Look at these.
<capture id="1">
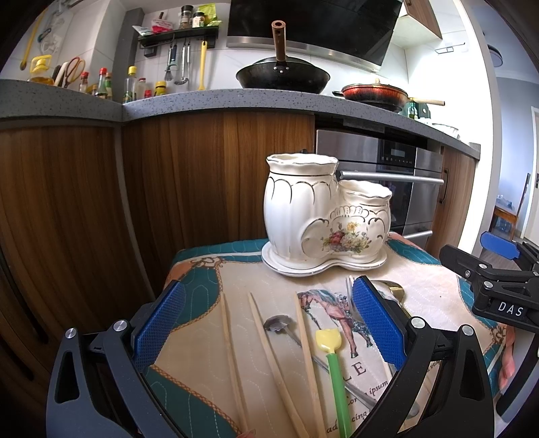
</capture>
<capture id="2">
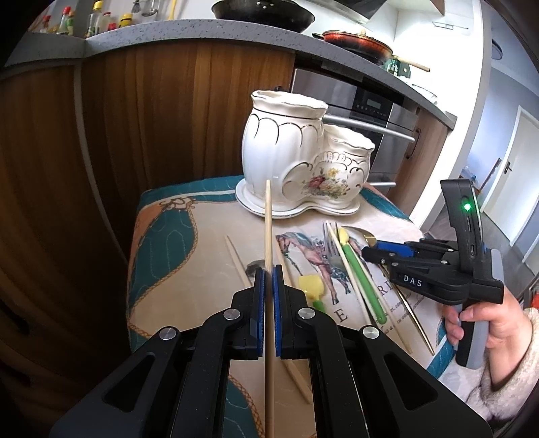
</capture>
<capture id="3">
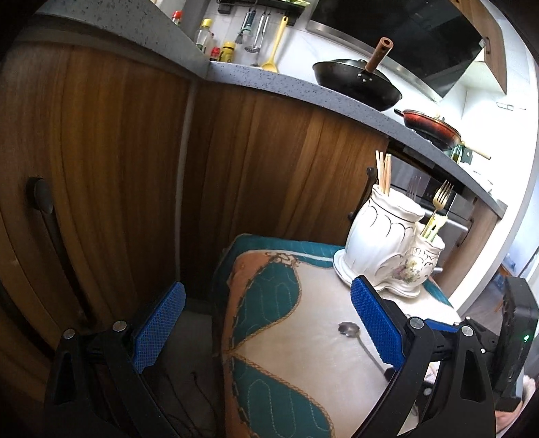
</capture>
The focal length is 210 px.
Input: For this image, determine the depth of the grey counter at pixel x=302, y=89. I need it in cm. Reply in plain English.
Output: 35.7 cm from the camera.
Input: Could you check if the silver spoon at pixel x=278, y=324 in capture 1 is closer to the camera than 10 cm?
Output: nope
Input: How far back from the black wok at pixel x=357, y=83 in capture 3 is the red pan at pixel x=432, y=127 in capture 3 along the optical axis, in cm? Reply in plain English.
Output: Around 9.2 cm, I think.
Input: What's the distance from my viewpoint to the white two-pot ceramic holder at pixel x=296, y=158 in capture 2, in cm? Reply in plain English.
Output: Maybe 20.4 cm.
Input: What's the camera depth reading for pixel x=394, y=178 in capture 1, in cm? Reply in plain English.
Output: Roughly 51.1 cm from the viewpoint.
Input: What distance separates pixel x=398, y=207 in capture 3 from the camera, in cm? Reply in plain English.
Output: It's roughly 22.2 cm from the lens.
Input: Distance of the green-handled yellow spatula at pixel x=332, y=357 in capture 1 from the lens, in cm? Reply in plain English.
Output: It's 14.5 cm away.
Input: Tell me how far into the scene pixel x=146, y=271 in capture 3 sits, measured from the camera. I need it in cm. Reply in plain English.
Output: The depth is 31.9 cm.
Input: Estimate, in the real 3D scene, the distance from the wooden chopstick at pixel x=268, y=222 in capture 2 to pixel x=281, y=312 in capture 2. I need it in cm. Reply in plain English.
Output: I get 9.5 cm.
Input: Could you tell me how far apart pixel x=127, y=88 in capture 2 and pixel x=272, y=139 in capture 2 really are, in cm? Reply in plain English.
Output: About 34.2 cm, straight-line.
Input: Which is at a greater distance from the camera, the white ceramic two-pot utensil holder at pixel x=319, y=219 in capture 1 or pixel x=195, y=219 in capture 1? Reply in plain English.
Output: I think pixel x=195, y=219 in capture 1.
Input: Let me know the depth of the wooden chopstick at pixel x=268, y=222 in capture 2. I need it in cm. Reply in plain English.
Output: Roughly 16.3 cm from the viewpoint.
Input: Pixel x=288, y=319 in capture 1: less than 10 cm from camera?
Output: nope
